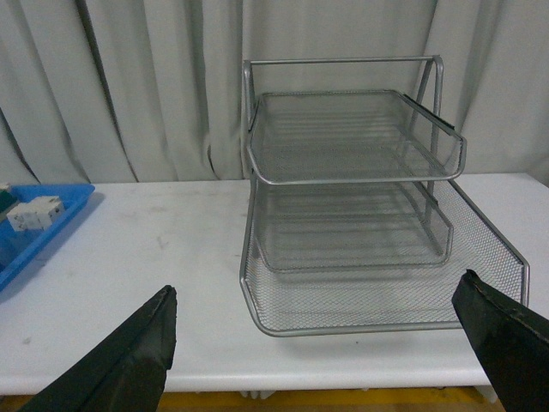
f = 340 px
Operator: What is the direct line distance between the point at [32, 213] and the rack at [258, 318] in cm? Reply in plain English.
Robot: The real-world distance between the point at [32, 213] and the rack at [258, 318] is approximately 51.5 cm.
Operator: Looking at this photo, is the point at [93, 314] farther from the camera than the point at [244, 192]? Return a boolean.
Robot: False
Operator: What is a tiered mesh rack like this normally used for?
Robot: It is used for holding and organizing items such as papers or small goods.
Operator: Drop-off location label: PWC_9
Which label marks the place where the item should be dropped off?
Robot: The item should be dropped off at PWC_9.
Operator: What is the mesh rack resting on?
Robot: A white table
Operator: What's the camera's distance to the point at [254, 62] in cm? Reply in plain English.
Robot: The scene depth at the point at [254, 62] is 59.0 cm.
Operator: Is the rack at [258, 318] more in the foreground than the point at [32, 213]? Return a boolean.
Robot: True
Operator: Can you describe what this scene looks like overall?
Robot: A silver two-level wire mesh rack stands empty on a white table, with pale curtains hanging behind it. A blue tray holding a few items is at the left edge, and two dark gripper fingers reach in from the lower corners.
